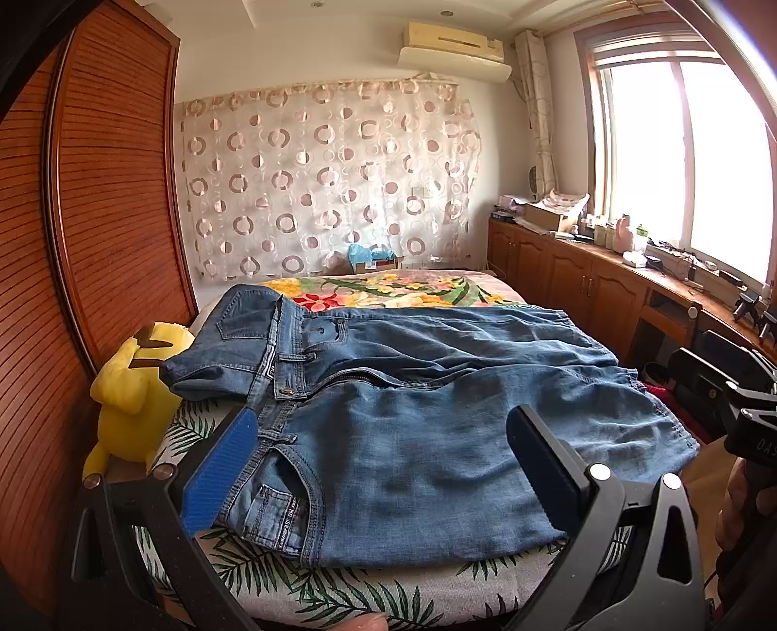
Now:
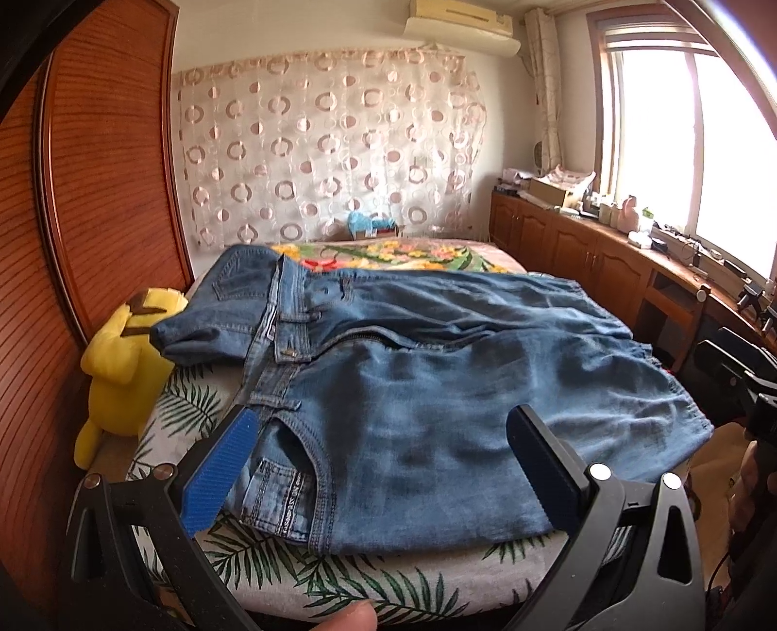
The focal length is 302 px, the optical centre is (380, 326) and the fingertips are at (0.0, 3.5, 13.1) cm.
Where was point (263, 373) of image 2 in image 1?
[264, 409]
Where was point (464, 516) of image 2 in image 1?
[438, 536]
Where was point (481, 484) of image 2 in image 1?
[456, 509]
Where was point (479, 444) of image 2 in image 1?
[455, 473]
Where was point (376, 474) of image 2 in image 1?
[361, 499]
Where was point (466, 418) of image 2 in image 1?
[444, 450]
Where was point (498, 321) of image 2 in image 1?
[481, 357]
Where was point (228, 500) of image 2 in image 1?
[232, 518]
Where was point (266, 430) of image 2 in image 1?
[266, 460]
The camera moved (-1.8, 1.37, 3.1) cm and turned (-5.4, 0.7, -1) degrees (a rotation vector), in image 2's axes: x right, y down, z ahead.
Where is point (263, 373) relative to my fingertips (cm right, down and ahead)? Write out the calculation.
Same point in image 1: (264, 409)
Lens distortion: small
Without the rotation = (264, 409) rotated by (5.4, -0.7, 1) degrees = (261, 377)
Shift in y = 377 - 373 = 4 px, too small to triangulate
Estimated depth: about 29.7 cm
Right of the camera: about -12.2 cm
Down from the camera: about 4.9 cm
From the fingertips = (right, down, depth) - fingertips = (-12.2, 4.9, 29.7) - (0.0, 3.5, 13.1) = (-12.2, 1.4, 16.6) cm
Would closing now pinch that exact spot? no
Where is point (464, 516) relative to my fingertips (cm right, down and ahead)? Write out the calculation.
Same point in image 1: (438, 536)
Lens distortion: too large to triangulate
Estimated depth: about 17.5 cm
Right of the camera: about 5.9 cm
Down from the camera: about 13.3 cm
From the fingertips = (right, down, depth) - fingertips = (5.9, 13.3, 17.5) - (0.0, 3.5, 13.1) = (5.9, 9.8, 4.4) cm
Would closing now pinch that exact spot? no
